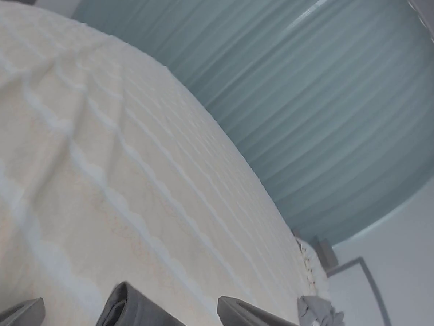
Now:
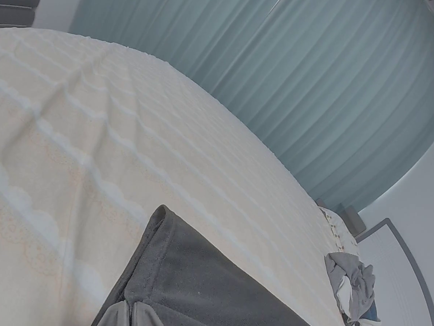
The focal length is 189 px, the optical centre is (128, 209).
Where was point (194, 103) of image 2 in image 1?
[189, 116]
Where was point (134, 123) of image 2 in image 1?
[111, 139]
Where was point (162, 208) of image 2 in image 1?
[123, 287]
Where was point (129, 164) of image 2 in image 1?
[90, 208]
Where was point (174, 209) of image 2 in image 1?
[142, 284]
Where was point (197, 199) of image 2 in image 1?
[179, 257]
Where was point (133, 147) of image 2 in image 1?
[102, 177]
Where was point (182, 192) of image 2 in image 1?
[160, 250]
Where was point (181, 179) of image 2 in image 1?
[161, 228]
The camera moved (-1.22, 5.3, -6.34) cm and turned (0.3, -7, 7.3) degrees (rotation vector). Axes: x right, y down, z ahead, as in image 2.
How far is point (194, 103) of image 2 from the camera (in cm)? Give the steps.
Same point in image 1: (189, 116)
Lens distortion: too large to triangulate
Depth ≈ 57.9 cm
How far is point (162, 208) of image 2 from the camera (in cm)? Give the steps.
Same point in image 1: (123, 287)
Lens distortion: small
Corrected for the turn = (123, 287) rotated by (-0.3, 7, -7.3) degrees = (156, 287)
Parallax in y = 287 − 208 = 79 px
Pixels from centre = 287 − 209 = 78 px
Depth = (focal length × move down − pixels from centre × move ahead) ÷ parallax = (189 × 5.3 − 78 × (-6.34)) ÷ 79 = (1001.7 − (-494.52)) ÷ 79 = 1496.22 ÷ 79 = 18.9 cm
